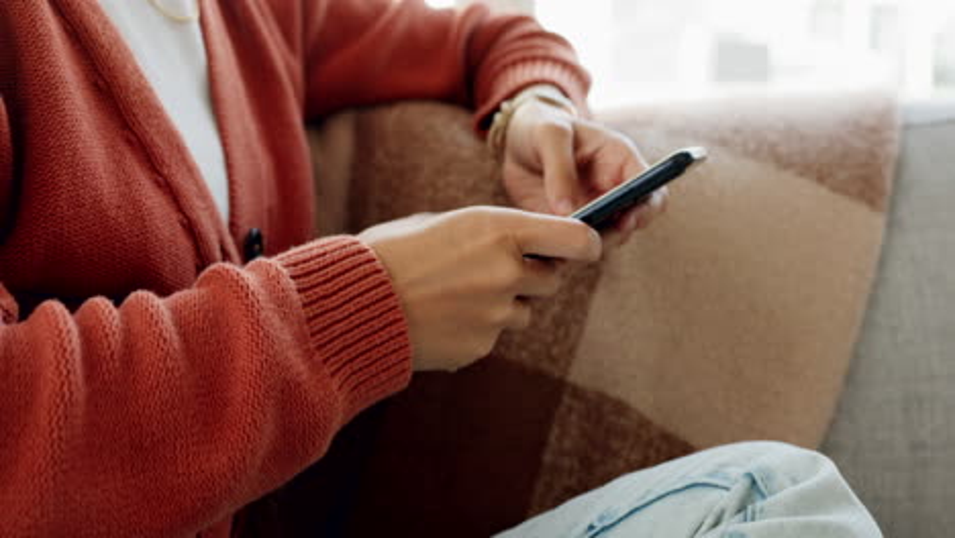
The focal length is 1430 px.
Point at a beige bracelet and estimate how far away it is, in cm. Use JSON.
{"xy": [515, 104], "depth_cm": 109.4}
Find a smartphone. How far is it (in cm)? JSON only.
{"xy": [637, 188], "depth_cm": 86.1}
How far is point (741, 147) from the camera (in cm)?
107.4
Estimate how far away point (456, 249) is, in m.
0.860
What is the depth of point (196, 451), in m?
0.790
